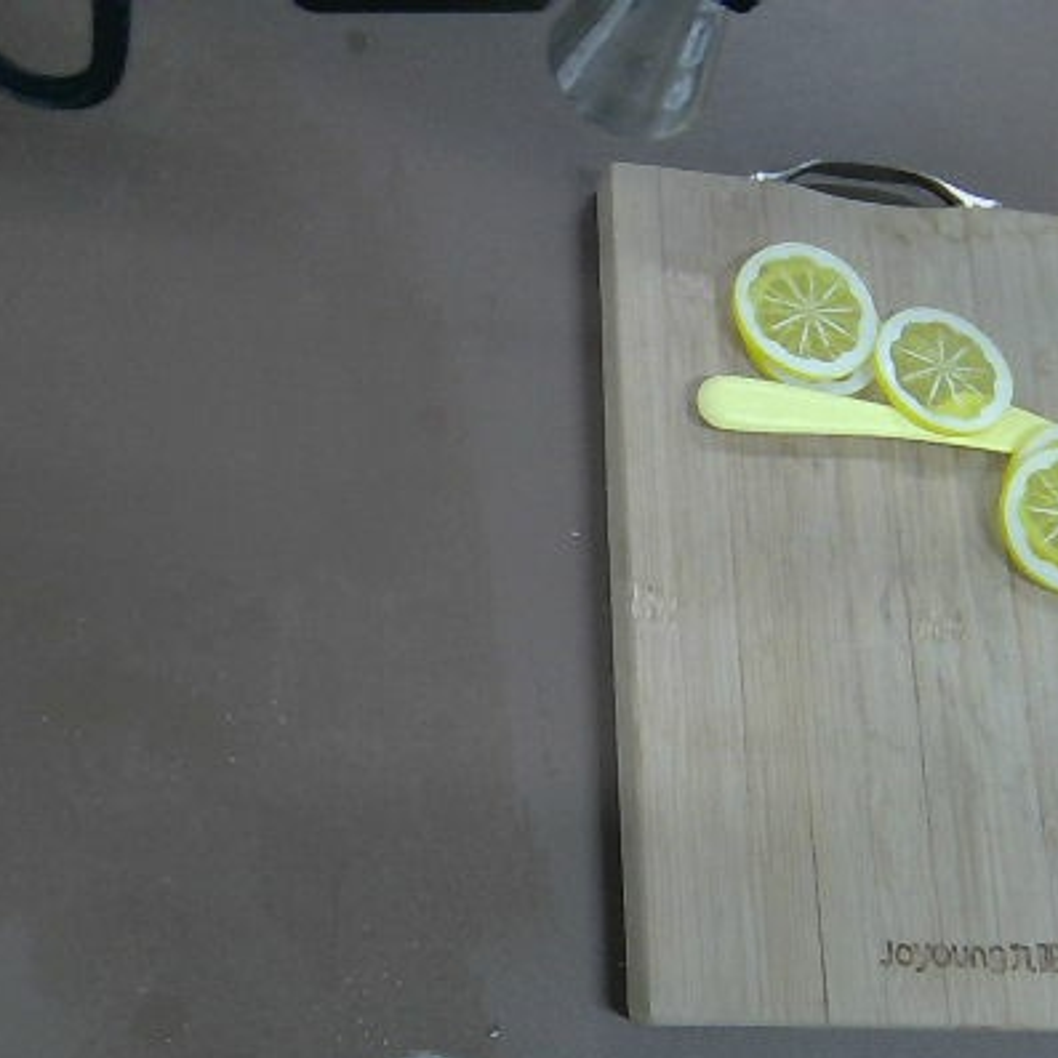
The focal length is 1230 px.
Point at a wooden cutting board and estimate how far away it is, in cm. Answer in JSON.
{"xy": [915, 774], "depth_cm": 44.0}
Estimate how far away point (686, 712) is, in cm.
43.3
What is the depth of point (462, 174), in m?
0.498
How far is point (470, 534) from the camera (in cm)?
45.6
